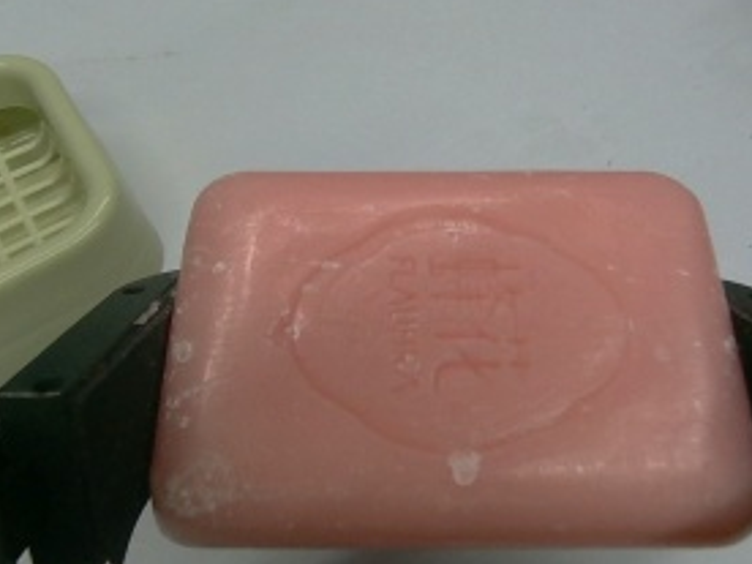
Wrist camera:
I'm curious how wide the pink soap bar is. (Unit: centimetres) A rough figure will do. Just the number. 5
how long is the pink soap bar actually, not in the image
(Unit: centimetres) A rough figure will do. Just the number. 7
